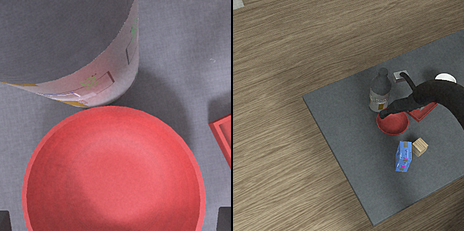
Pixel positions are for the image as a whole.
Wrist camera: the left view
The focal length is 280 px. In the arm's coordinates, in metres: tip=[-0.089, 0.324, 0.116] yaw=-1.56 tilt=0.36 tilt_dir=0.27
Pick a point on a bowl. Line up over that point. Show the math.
Bowl: at (113, 176)
Where the gripper would land: (123, 187)
Error right in the image ≈ -0.008 m
Error up in the image ≈ 0.008 m
Image right, in the arm's axes = (cos(yaw), sin(yaw)) = (cos(-1.56), sin(-1.56)) = (0.011, -1.000)
Image up, in the arm's axes = (-sin(yaw), cos(yaw)) = (1.000, 0.011)
Move = error right × image right + error up × image up = -0.008 × (0.011, -1.000) + 0.008 × (1.000, 0.011) = (0.008, 0.008) m
Goal = tip + move = (-0.089, 0.324) + (0.008, 0.008) = (-0.081, 0.332) m
Distance to move = √(0.008² + 0.008²) = 0.011 m
Already lined up (within 0.02 m)? 0.011 < 0.02, so yes
